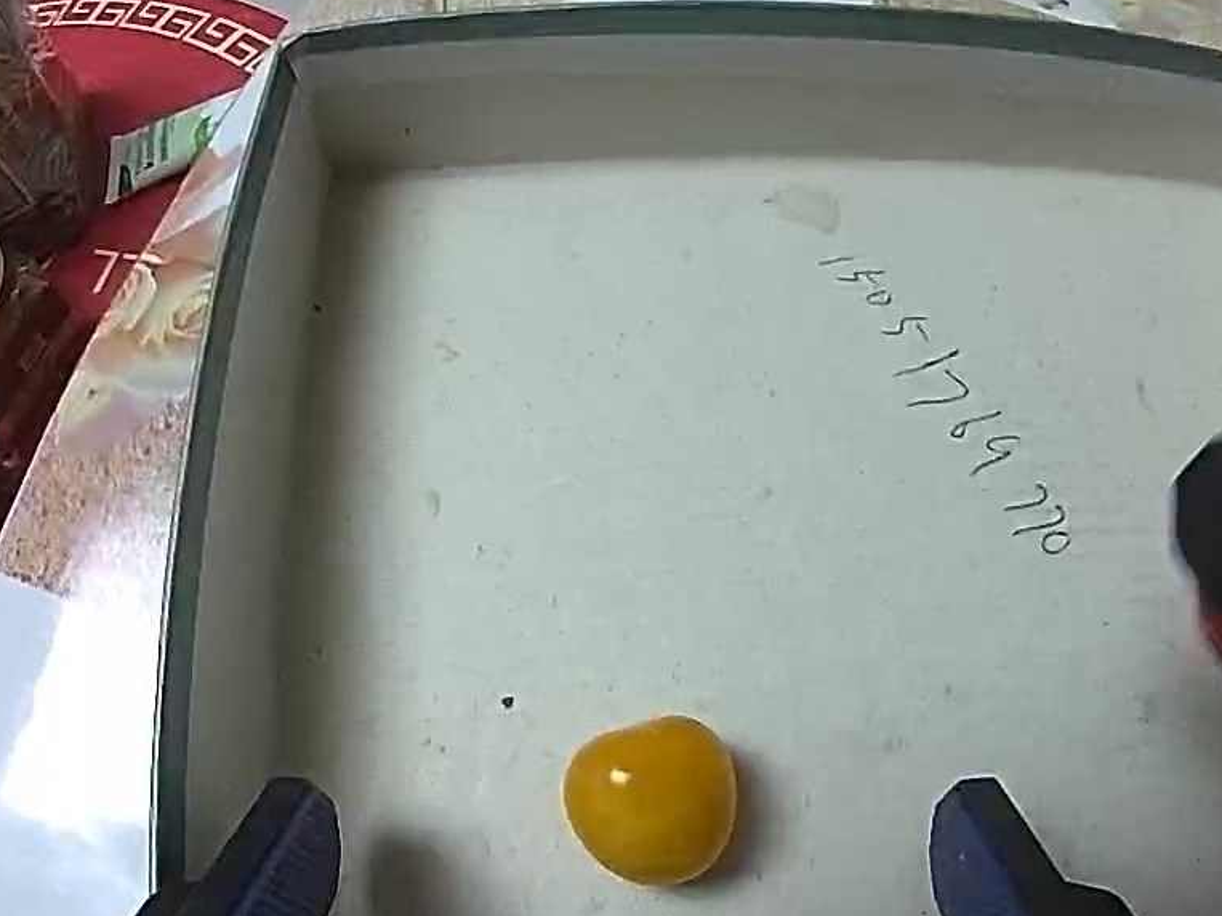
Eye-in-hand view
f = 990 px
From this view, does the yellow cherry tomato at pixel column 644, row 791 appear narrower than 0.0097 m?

No

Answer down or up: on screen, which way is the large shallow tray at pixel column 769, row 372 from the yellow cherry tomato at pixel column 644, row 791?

up

